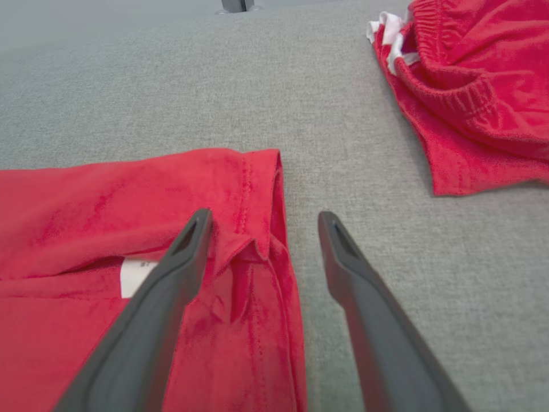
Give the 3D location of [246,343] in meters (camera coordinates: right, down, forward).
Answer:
(-0.012, 0.058, 0.118)

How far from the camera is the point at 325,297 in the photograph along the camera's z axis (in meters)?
0.130

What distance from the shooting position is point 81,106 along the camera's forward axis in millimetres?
219

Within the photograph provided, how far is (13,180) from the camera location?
170 mm

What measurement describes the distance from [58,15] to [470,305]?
829mm

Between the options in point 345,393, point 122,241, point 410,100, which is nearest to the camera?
point 345,393

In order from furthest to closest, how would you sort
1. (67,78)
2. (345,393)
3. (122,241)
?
(67,78), (122,241), (345,393)

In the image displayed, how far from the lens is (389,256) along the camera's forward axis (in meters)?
0.135

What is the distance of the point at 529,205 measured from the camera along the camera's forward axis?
141 mm

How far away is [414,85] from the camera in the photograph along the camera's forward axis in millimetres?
156

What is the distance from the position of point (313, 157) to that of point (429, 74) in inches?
3.12

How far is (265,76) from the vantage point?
0.214 m

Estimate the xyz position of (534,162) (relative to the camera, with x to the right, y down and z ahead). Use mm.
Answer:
(127, -21, 135)

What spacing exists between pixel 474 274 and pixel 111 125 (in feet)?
0.790

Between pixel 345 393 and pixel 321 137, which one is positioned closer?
pixel 345 393

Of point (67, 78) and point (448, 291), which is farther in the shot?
point (67, 78)

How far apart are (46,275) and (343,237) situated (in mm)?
156

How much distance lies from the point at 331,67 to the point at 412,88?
7.2 centimetres

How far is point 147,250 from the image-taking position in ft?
0.458

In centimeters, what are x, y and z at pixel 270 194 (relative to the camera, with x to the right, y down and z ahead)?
(-0.2, -0.6, 13.6)

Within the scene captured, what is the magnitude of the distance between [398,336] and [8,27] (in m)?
0.919

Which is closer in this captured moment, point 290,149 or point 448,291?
point 448,291

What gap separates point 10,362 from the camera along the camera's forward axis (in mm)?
123
